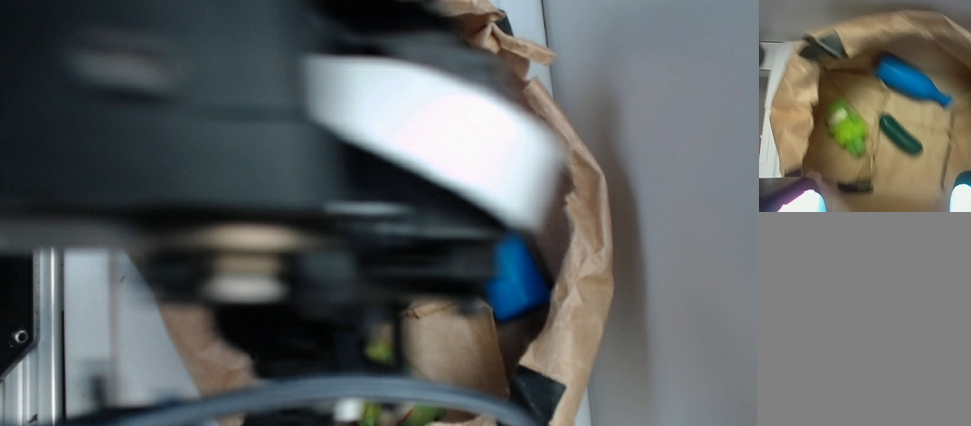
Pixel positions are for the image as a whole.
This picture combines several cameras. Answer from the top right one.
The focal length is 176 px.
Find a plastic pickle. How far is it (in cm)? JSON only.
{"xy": [901, 135], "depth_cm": 23.8}
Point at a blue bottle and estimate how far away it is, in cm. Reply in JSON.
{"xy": [911, 81], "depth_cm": 23.5}
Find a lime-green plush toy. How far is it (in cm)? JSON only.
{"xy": [847, 127], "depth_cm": 22.2}
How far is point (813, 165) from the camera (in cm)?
24.9
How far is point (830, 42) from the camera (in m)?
0.15
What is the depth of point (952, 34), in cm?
16.7
